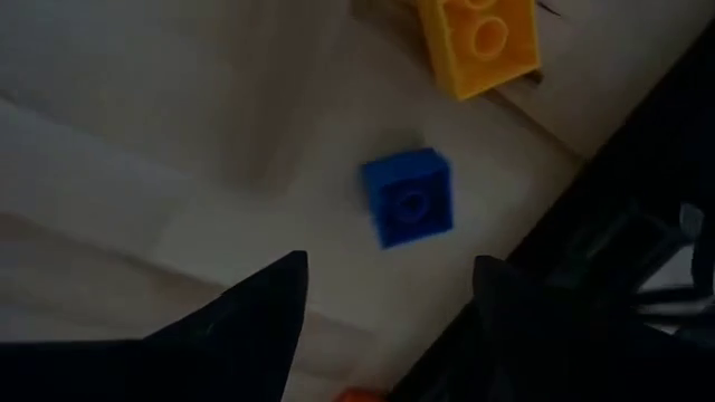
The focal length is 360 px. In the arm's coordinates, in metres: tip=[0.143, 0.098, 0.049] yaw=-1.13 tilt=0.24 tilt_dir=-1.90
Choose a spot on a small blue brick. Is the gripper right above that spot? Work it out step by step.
Small blue brick: pixel (408, 182)
Going straight down, the gripper lands at: (369, 197)
Offset right in the image ≈ 0.015 m
Offset up in the image ≈ 0.006 m
Image right, in the arm's axes = (cos(yaw), sin(yaw)) = (cos(-1.13), sin(-1.13)) = (0.427, -0.904)
Image up, in the arm's axes = (-sin(yaw), cos(yaw)) = (0.904, 0.427)
Move = offset right × image right + offset up × image up = 0.015 × (0.427, -0.904) + 0.006 × (0.904, 0.427) = (0.012, -0.011) m
Target = tip + move = (0.143, 0.098) + (0.012, -0.011) = (0.155, 0.087) m
Distance to move = √(0.012² + (-0.011)²) = 0.016 m
Lined up (within 0.02 m)? 0.016 < 0.02, so yes
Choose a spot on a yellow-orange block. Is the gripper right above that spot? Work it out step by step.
Yellow-orange block: pixel (480, 31)
Going straight down, the gripper lands at: (369, 197)
Offset right in the image ≈ 0.038 m
Offset up in the image ≈ 0.059 m
Image right, in the arm's axes = (cos(yaw), sin(yaw)) = (cos(-1.13), sin(-1.13)) = (0.427, -0.904)
Image up, in the arm's axes = (-sin(yaw), cos(yaw)) = (0.904, 0.427)
Move = offset right × image right + offset up × image up = 0.038 × (0.427, -0.904) + 0.059 × (0.904, 0.427) = (0.070, -0.009) m
Target = tip + move = (0.143, 0.098) + (0.070, -0.009) = (0.213, 0.089) m
Distance to move = √(0.070² + (-0.009)²) = 0.071 m
Lined up (within 0.02 m)? 0.071 ≥ 0.02, so no
